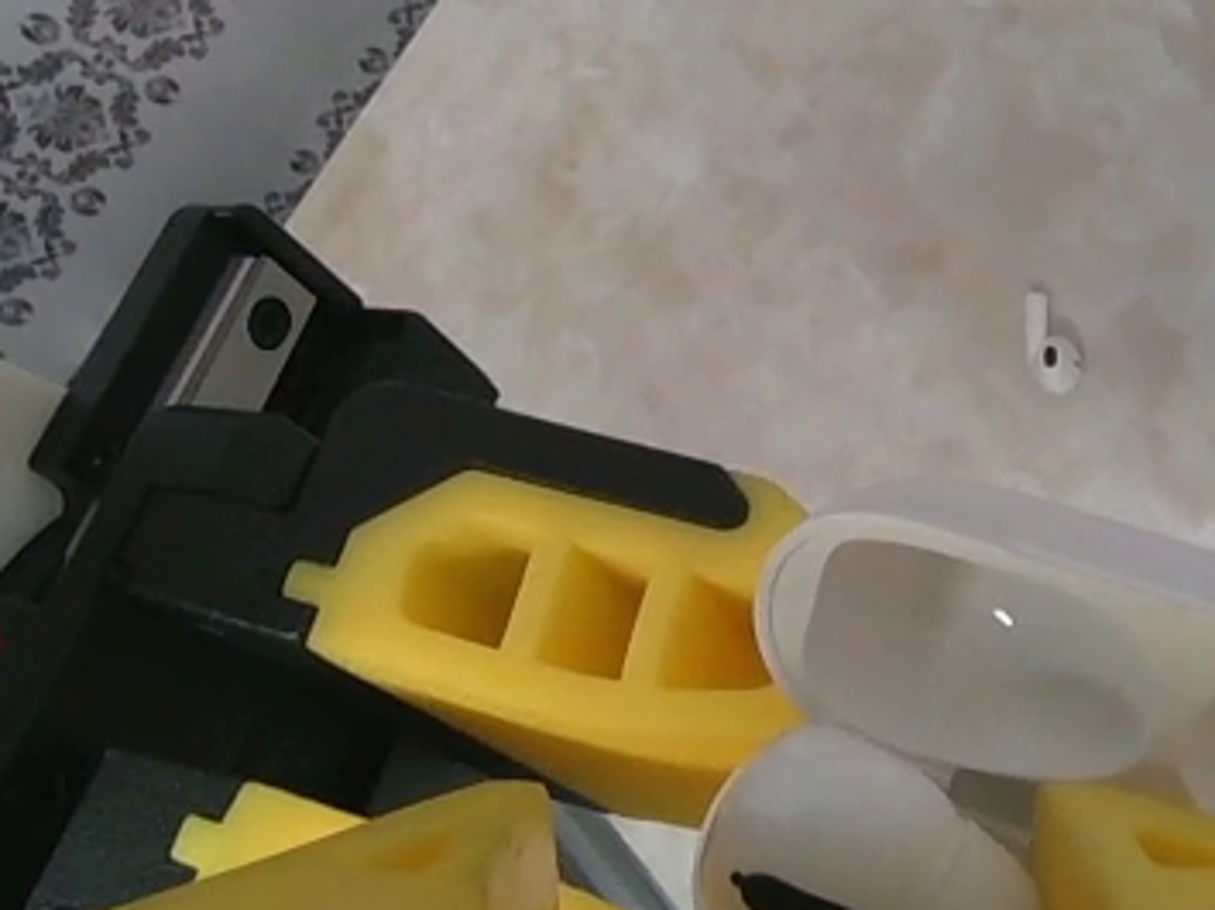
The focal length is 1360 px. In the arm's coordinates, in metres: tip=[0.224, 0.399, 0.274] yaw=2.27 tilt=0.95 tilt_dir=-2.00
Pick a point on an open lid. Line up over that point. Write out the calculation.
Open lid: pixel (1199, 702)
Where the gripper would land: (795, 847)
Offset right in the picture ≈ 0.028 m
Offset up in the picture ≈ 0.008 m
Picture right, in the arm's axes = (cos(yaw), sin(yaw)) = (cos(2.27), sin(2.27)) = (-0.644, 0.765)
Picture up, in the arm's axes = (-sin(yaw), cos(yaw)) = (-0.765, -0.644)
Move = offset right × picture right + offset up × picture up = 0.028 × (-0.644, 0.765) + 0.008 × (-0.765, -0.644) = (-0.024, 0.016) m
New position = tip + move = (0.224, 0.399) + (-0.024, 0.016) = (0.200, 0.415) m
Length of the move = √((-0.024)² + 0.016²) = 0.029 m
Lined up to begin with (within 0.02 m)? 0.029 ≥ 0.02, so no
